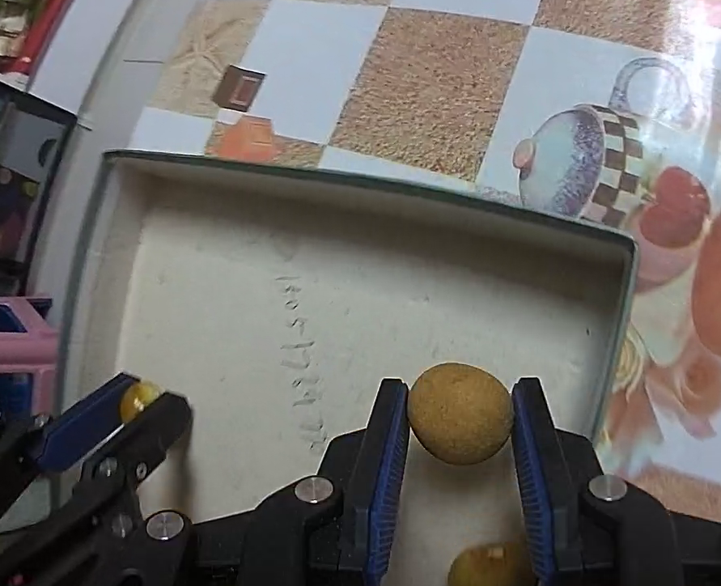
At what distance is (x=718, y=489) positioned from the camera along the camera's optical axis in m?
0.11

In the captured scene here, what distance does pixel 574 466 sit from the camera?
3.24 inches

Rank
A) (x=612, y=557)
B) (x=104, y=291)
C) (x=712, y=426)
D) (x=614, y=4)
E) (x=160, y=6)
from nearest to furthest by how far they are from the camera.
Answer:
(x=612, y=557), (x=712, y=426), (x=614, y=4), (x=104, y=291), (x=160, y=6)

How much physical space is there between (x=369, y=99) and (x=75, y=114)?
1.38m

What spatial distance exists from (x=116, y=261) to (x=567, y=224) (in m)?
0.19

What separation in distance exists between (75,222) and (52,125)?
282 millimetres

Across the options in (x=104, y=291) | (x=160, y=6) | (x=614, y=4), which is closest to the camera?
(x=614, y=4)

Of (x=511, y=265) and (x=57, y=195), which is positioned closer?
(x=511, y=265)

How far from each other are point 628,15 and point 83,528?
0.24 metres

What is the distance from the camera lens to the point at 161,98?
230 mm

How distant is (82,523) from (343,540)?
0.09 metres

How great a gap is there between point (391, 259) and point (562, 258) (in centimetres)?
5.5

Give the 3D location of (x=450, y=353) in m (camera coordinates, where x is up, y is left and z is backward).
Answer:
(-0.019, -0.027, -0.150)

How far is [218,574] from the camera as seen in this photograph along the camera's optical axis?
0.225 ft

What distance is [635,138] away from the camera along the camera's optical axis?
0.13 m

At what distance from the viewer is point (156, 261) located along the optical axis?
0.21 meters

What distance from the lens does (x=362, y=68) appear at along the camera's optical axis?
18.3 centimetres

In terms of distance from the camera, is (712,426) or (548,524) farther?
(712,426)

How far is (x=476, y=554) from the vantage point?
12.6 cm

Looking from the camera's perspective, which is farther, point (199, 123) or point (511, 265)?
point (199, 123)

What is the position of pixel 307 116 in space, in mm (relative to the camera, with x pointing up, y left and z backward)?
(69, 23, -190)

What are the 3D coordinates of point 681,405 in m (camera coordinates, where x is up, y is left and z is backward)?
(-0.034, -0.092, -0.121)

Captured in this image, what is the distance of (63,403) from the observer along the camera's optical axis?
0.20 meters
